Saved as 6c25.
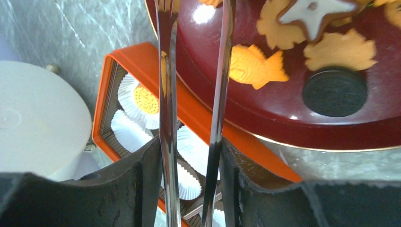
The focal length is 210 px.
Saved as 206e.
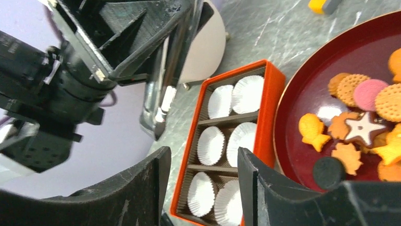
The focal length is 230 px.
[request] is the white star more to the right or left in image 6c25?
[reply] Right.
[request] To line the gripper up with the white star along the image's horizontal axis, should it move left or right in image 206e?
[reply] Right.
